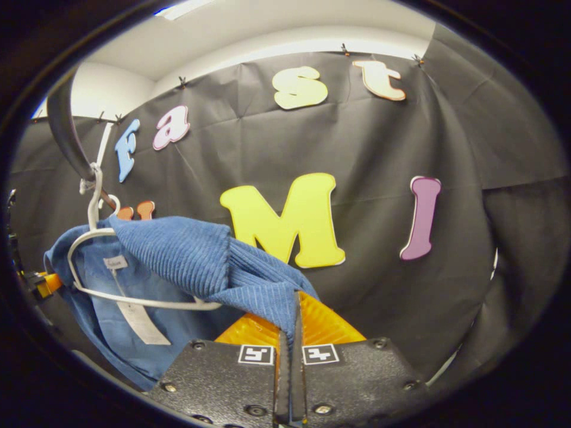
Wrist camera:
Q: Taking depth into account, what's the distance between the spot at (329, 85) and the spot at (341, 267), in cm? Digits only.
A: 73.0
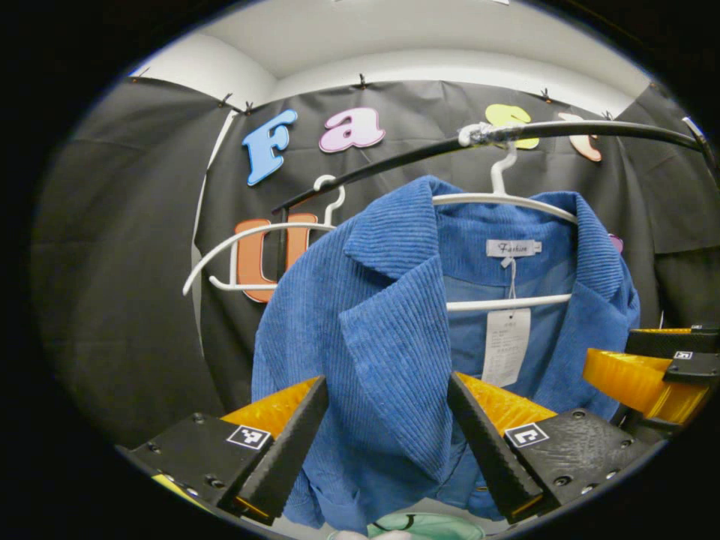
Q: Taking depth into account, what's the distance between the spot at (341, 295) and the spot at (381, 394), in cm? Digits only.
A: 7.4
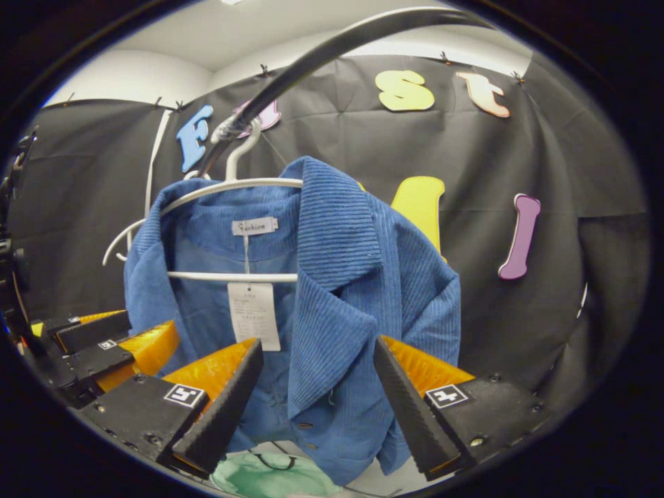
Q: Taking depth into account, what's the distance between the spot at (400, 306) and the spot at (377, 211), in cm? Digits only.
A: 8.6
